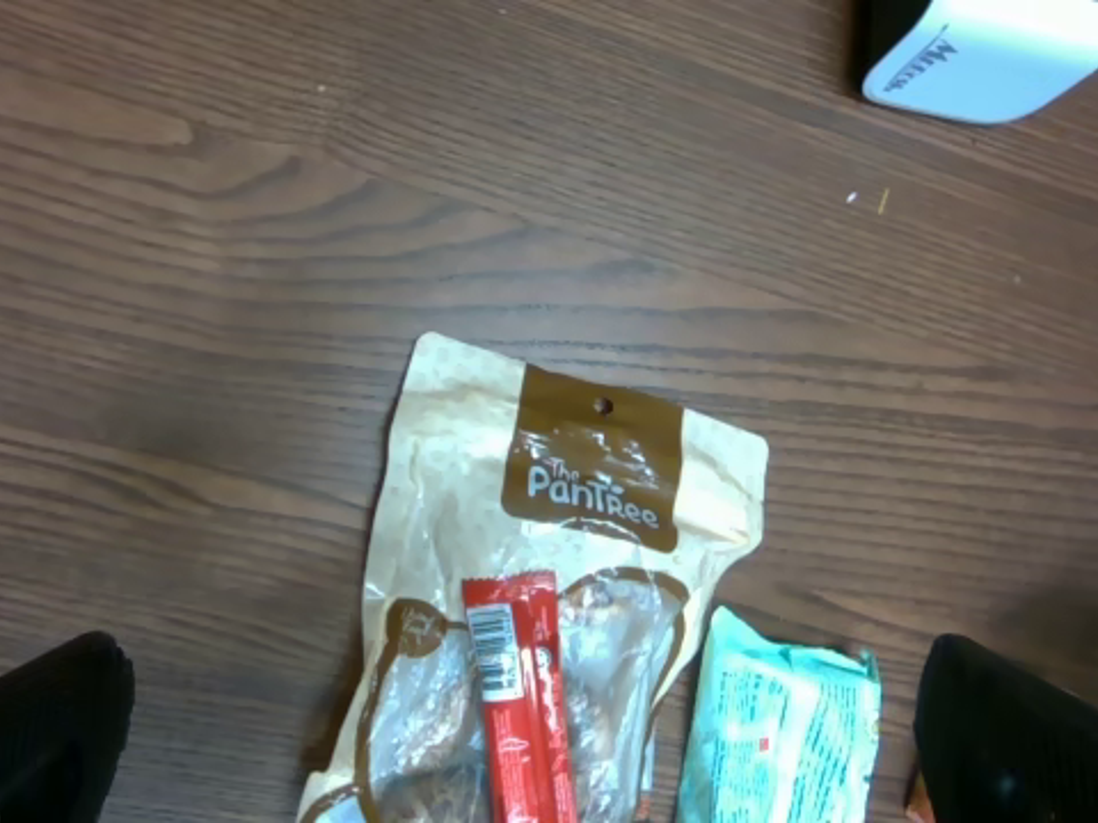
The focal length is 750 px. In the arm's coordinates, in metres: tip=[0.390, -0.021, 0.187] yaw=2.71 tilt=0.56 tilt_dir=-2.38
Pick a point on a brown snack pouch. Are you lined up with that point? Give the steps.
Brown snack pouch: at (561, 476)
Spot straight below the gripper: (399, 536)
Offset right in the picture ≈ 0.058 m
Offset up in the picture ≈ 0.022 m
Picture right, in the arm's axes = (cos(yaw), sin(yaw)) = (cos(2.71), sin(2.71)) = (-0.908, 0.418)
Picture up, in the arm's axes = (-sin(yaw), cos(yaw)) = (-0.418, -0.908)
Move = offset right × picture right + offset up × picture up = 0.058 × (-0.908, 0.418) + 0.022 × (-0.418, -0.908) = (-0.062, 0.004) m
Goal = tip + move = (0.390, -0.021) + (-0.062, 0.004) = (0.328, -0.017) m
Length of the move = √((-0.062)² + 0.004²) = 0.062 m
Lined up (within 0.02 m)? 0.062 ≥ 0.02, so no
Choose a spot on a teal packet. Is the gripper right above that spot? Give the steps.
Teal packet: at (783, 730)
Spot straight below the gripper: (399, 536)
Offset right in the picture ≈ 0.149 m
Offset up in the picture ≈ -0.075 m
Picture right, in the arm's axes = (cos(yaw), sin(yaw)) = (cos(2.71), sin(2.71)) = (-0.908, 0.418)
Picture up, in the arm's axes = (-sin(yaw), cos(yaw)) = (-0.418, -0.908)
Move = offset right × picture right + offset up × picture up = 0.149 × (-0.908, 0.418) + (-0.075) × (-0.418, -0.908) = (-0.104, 0.130) m
Goal = tip + move = (0.390, -0.021) + (-0.104, 0.130) = (0.286, 0.109) m
Length of the move = √((-0.104)² + 0.130²) = 0.166 m
Lined up (within 0.02 m)? 0.166 ≥ 0.02, so no
